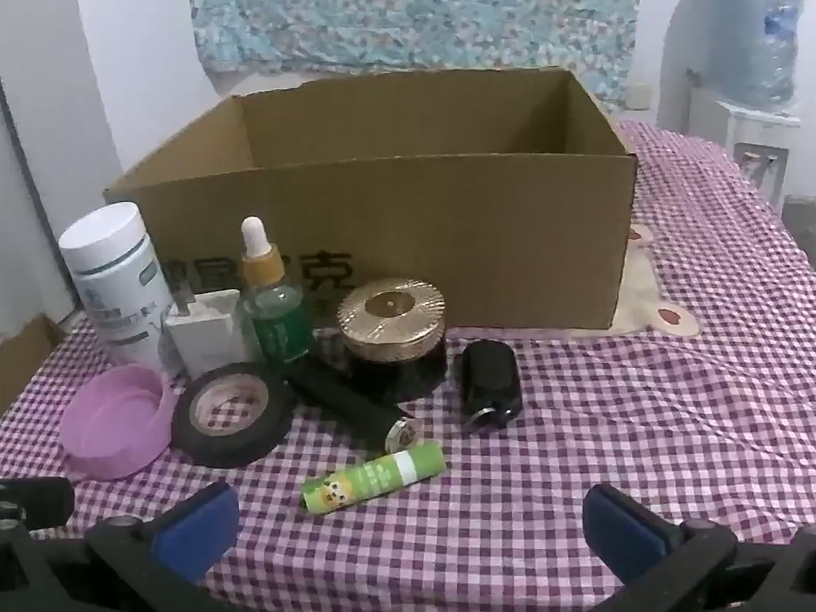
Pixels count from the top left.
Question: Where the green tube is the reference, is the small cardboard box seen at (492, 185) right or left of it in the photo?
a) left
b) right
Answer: b) right

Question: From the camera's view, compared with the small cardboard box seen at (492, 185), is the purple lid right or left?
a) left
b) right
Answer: a) left

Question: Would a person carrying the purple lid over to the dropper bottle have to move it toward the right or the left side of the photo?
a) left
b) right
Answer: b) right

